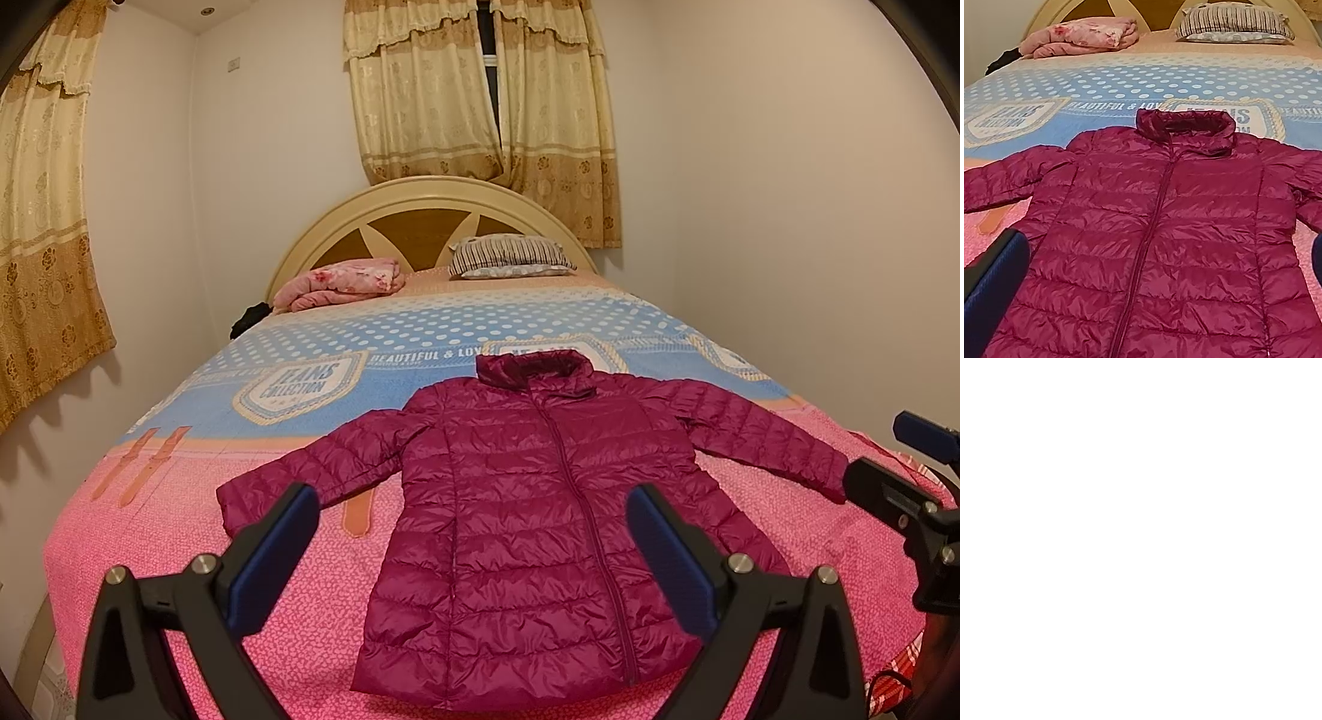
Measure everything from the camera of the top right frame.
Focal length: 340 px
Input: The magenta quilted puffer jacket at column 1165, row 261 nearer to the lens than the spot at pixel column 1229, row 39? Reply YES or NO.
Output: YES
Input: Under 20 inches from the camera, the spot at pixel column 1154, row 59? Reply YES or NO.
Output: NO
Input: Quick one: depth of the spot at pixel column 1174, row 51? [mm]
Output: 1474 millimetres
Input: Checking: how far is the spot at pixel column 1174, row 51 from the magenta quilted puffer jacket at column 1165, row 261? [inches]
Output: 49.7 inches
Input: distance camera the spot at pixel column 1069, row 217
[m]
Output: 0.502 metres
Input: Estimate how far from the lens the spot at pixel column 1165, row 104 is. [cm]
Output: 91.8 centimetres
